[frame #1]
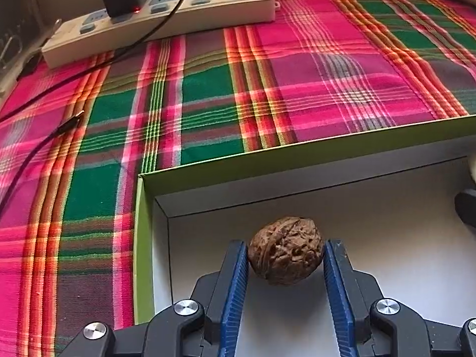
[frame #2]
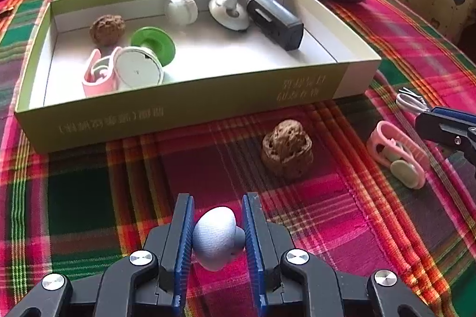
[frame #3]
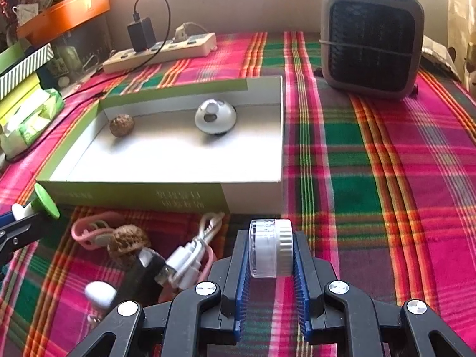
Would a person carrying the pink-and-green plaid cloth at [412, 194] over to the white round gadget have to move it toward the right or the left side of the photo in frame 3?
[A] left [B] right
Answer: A
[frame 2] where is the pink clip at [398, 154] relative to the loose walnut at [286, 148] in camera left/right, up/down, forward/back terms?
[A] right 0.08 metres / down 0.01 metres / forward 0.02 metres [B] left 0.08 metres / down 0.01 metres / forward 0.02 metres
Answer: A
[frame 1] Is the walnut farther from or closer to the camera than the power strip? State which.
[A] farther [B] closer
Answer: B
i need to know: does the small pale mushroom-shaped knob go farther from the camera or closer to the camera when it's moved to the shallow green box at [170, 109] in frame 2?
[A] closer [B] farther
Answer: B
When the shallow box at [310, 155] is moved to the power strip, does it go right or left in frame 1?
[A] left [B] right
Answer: A
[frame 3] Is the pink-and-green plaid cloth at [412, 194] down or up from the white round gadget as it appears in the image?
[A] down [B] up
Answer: A
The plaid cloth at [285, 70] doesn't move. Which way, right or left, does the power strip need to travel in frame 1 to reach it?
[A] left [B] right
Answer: B
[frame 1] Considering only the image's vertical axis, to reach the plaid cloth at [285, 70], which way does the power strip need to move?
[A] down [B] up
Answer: A
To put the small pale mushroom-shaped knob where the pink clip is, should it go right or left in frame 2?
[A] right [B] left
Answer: A
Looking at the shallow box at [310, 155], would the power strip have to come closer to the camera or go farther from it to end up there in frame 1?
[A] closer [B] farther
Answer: A
